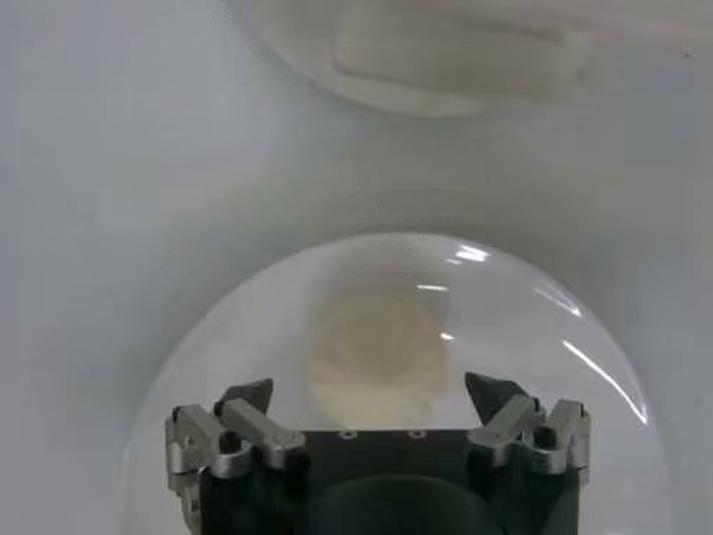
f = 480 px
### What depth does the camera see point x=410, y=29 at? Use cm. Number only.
29.9

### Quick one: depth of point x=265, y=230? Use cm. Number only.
28.7

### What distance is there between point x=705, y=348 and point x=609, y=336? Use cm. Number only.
8.5

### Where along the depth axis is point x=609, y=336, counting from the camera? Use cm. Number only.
27.7

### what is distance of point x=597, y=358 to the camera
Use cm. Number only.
27.9

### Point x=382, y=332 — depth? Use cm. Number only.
27.5

